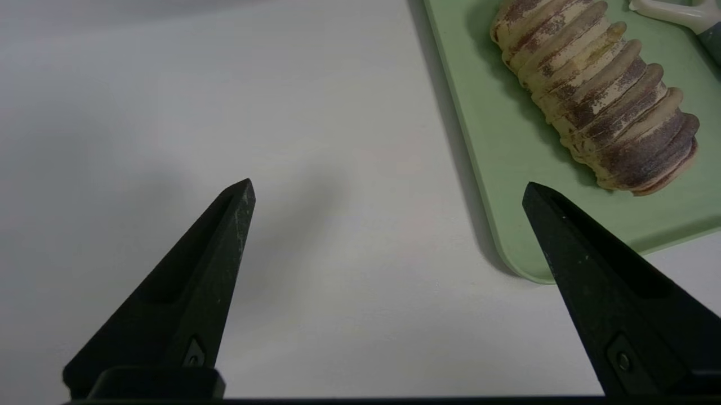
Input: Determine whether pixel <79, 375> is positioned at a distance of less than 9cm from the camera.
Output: yes
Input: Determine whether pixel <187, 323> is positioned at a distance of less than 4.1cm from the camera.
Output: no
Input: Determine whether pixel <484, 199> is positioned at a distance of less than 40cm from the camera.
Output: yes
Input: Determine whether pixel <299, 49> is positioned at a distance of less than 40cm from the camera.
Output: yes
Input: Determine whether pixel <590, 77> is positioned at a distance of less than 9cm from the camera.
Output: no
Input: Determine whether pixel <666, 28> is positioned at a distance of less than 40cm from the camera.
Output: yes
